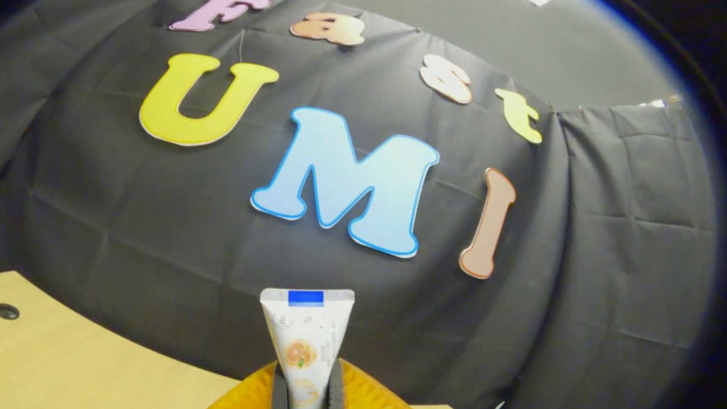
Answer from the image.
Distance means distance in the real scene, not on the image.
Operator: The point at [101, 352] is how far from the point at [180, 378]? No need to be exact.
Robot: 17 centimeters.
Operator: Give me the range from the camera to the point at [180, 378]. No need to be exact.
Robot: 32 centimeters.
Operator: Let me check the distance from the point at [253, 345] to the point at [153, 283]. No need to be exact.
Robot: 30 centimeters.
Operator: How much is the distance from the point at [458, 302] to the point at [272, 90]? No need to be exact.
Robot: 86 centimeters.
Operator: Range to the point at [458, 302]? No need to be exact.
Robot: 70 centimeters.
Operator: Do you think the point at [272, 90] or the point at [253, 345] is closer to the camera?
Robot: The point at [253, 345].
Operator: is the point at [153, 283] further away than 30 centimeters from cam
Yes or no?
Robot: Yes.
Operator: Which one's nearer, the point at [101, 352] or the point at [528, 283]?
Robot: The point at [101, 352].
